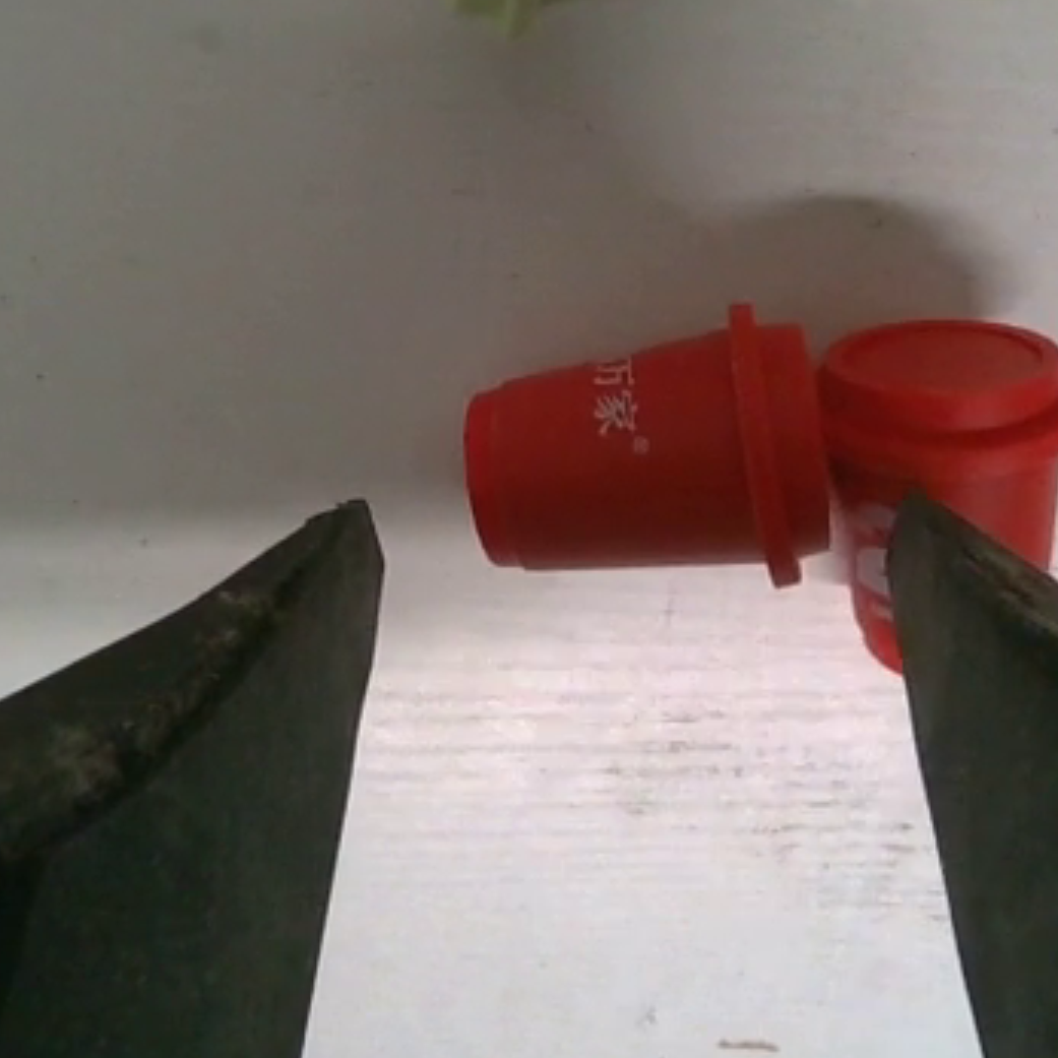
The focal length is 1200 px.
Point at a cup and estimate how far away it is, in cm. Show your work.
Position in the image: (672, 452)
Opposite edges: (464, 445), (821, 445)
Apparent size = 821 - 464 = 357 px
Actual size: about 4.4 cm
Distance = focal length * actual size / apparent size = 1200 * 4.4 / 357 = 14.8 cm
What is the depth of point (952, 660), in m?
0.12
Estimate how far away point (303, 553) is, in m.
0.13
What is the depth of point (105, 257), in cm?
16.6
